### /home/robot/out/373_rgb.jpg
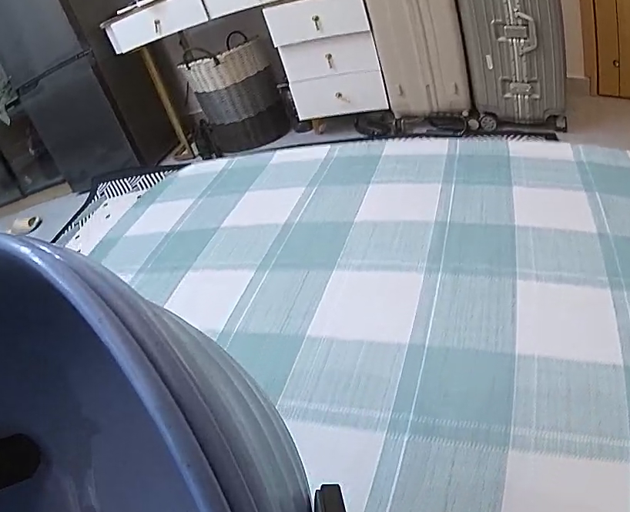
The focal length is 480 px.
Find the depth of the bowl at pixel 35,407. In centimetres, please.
The picture puts the bowl at pixel 35,407 at a depth of 14.6 centimetres.
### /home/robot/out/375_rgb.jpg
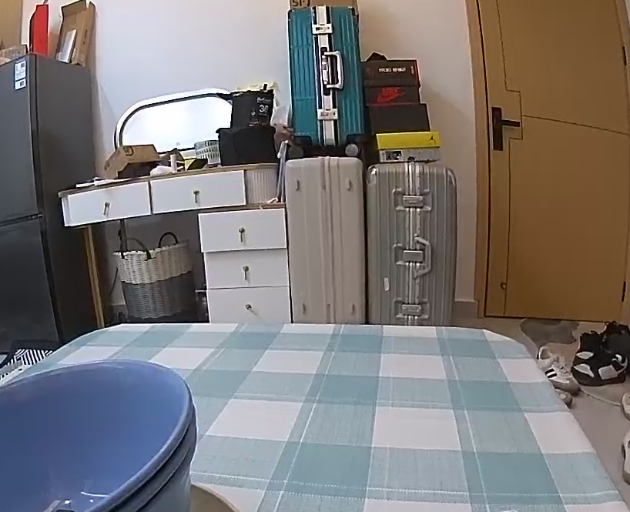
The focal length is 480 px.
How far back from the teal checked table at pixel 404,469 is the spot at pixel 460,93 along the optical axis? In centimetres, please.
Relative to the camera, the spot at pixel 460,93 is deeper than the teal checked table at pixel 404,469 by 197.5 centimetres.
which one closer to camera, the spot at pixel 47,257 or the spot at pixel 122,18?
Comparing the spot at pixel 47,257 with the spot at pixel 122,18, the nearer to the camera is the spot at pixel 47,257.
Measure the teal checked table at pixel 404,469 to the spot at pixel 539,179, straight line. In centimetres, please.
The segment joining the teal checked table at pixel 404,469 and the spot at pixel 539,179 has a length of 235.4 centimetres.
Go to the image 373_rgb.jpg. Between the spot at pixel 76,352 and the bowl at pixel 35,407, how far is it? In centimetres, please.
As the crow flies, the bowl at pixel 35,407 to the spot at pixel 76,352 is 3.2 centimetres.
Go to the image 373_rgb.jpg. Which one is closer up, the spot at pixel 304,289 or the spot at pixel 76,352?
Between the spot at pixel 304,289 and the spot at pixel 76,352, the one more in the foreground is the spot at pixel 76,352.
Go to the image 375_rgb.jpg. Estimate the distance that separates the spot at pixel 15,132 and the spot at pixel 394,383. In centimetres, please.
The estimated distance from the spot at pixel 394,383 to the spot at pixel 15,132 is 224.7 centimetres.
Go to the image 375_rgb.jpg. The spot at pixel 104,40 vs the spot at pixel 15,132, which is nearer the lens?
Of the spot at pixel 15,132 and the spot at pixel 104,40, the one nearer the lens is the spot at pixel 15,132.
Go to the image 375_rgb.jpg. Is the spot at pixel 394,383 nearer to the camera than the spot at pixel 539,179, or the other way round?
The spot at pixel 539,179 and the spot at pixel 394,383 differ in depth, and the closer of them is the spot at pixel 394,383.
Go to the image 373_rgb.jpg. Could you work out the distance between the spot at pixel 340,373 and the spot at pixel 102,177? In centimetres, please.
Measured point to point, the spot at pixel 340,373 and the spot at pixel 102,177 are 232.3 centimetres apart.
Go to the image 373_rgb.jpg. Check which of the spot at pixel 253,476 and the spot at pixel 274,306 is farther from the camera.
Ranking the spot at pixel 253,476 and the spot at pixel 274,306 by depth, the farther comes out as the spot at pixel 274,306.
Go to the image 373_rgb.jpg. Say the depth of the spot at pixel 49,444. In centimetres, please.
The spot at pixel 49,444 appears at a camera distance of 14.8 centimetres.
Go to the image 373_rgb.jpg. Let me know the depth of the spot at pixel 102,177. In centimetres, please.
The spot at pixel 102,177 sits 229.2 centimetres from the camera.
